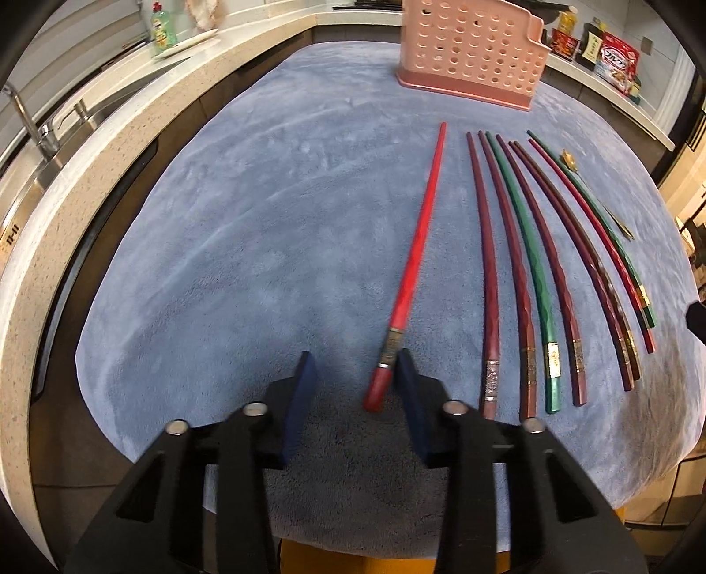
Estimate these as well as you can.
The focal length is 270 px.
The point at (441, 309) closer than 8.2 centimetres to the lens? no
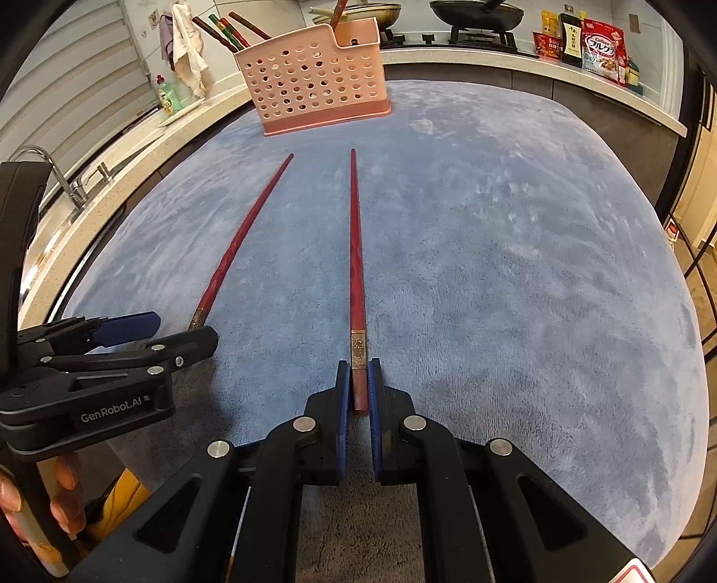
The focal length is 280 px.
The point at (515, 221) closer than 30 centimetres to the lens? yes
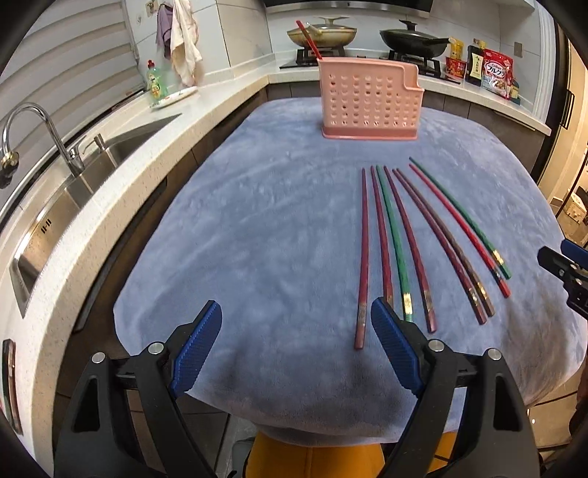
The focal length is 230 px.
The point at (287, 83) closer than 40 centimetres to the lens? no
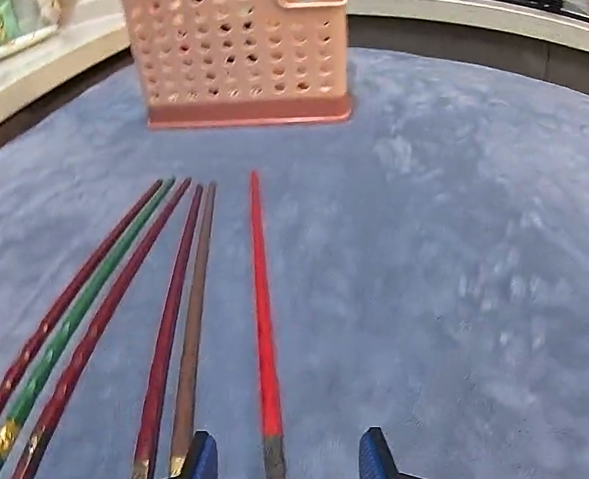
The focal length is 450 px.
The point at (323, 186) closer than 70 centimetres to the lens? yes
